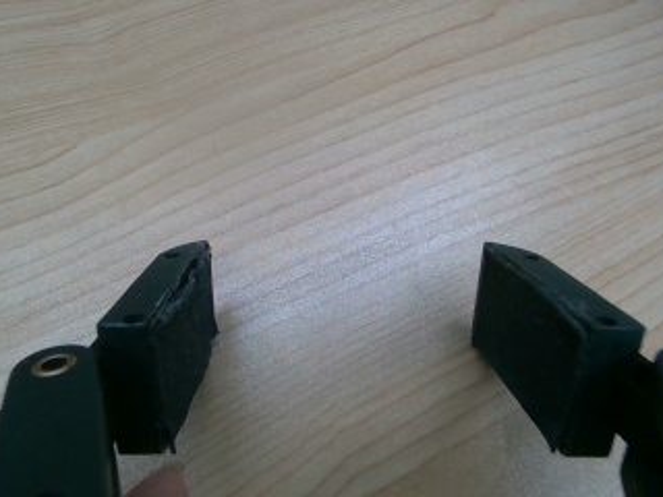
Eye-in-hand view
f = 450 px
Comparing how far the spot at (320, 166) and the spot at (523, 462) are from the camera, the nearer is the spot at (523, 462).
The spot at (421, 216) appears at a camera distance of 125 millimeters.
Measured from the camera, the spot at (301, 386) is 100 millimeters away.
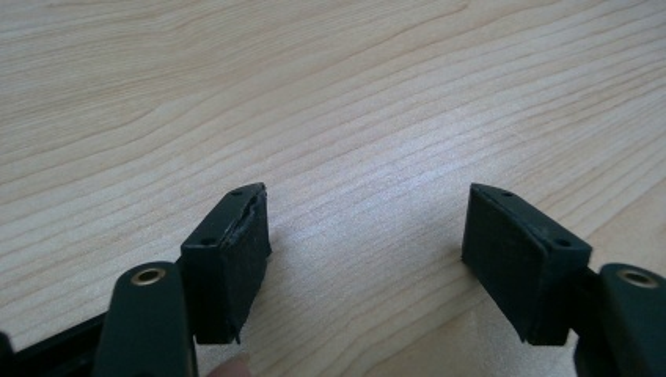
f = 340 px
Comparing how far the spot at (82, 292) and the spot at (76, 57) are from the camera, the nearer is the spot at (82, 292).
The spot at (220, 110) appears at a camera distance of 135 millimeters.
Measured from the camera, the spot at (594, 178) is 120 millimeters away.
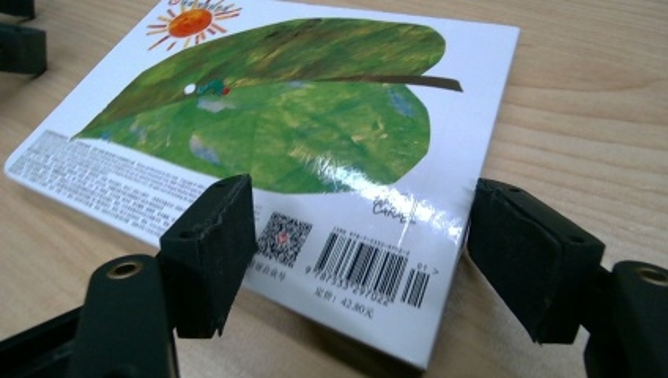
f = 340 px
Comparing how far the spot at (244, 350) and the spot at (18, 285) are from the camera, the nearer is the spot at (244, 350).
The spot at (471, 281) appears at a camera distance of 105 millimeters.
Measured from the camera, the spot at (549, 293) is 66 millimeters away.
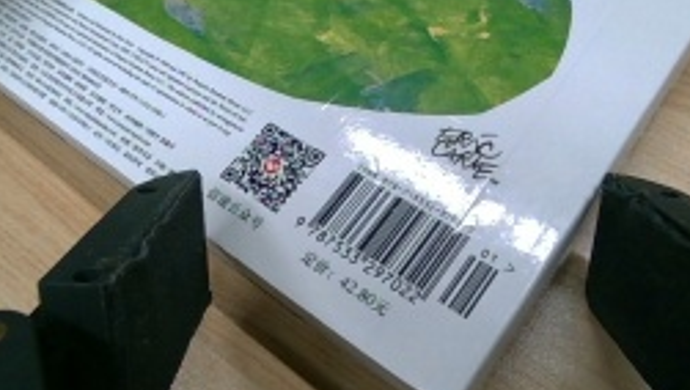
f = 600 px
Comparing how far the spot at (248, 105) and the spot at (37, 160) are from the camera, the nearer is the spot at (248, 105).
The spot at (625, 336) appears at a camera distance of 84 millimeters.
Measured from the camera, the spot at (15, 102) is 149 millimeters away.
